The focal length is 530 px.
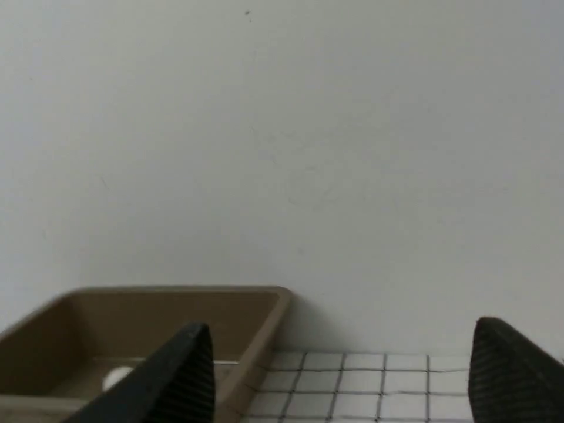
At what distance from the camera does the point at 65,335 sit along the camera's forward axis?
679mm

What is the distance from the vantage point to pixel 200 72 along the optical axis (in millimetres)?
580

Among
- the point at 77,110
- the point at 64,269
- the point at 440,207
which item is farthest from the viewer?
the point at 64,269

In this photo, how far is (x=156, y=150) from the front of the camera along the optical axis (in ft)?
2.050

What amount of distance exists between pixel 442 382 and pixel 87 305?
17.41 inches

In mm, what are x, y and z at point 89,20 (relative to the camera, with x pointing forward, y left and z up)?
(592, 203, 203)

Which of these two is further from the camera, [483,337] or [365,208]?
[365,208]

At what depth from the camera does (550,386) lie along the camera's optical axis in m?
0.083

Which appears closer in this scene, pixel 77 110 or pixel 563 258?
pixel 563 258

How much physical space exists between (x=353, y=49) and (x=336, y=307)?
30.2 centimetres

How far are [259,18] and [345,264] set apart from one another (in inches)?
11.21

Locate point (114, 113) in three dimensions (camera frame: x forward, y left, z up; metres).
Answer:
(0.622, 0.187, 0.110)

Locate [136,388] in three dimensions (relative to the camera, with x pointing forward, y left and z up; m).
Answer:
(0.088, 0.023, -0.029)

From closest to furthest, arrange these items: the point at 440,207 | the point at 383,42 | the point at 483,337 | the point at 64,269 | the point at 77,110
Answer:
the point at 483,337
the point at 383,42
the point at 440,207
the point at 77,110
the point at 64,269

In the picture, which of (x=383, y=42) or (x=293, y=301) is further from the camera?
(x=293, y=301)

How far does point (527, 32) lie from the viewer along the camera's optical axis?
48.9 centimetres

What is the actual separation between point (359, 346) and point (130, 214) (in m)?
0.325

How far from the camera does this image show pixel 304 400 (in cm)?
58.7

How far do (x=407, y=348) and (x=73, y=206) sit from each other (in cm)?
44.5

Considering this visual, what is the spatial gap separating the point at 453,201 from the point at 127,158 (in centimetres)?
37.4

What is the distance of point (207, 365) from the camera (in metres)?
0.110

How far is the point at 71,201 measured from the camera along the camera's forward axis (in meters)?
0.677

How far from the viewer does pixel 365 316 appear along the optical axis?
642mm
